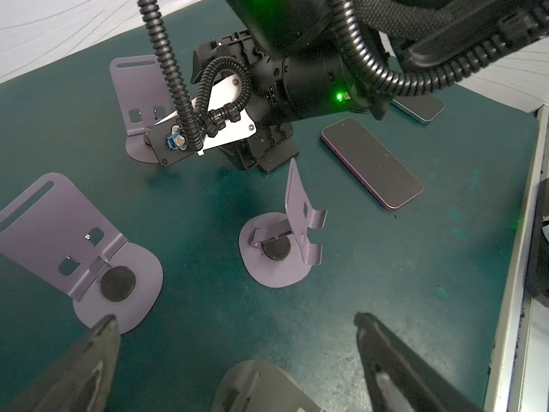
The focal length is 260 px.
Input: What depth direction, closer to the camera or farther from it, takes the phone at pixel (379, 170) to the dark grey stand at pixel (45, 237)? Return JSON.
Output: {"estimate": "closer"}
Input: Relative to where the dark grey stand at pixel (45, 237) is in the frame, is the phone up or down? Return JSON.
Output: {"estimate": "up"}
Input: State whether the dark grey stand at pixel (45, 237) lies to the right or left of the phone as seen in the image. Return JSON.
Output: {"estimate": "left"}
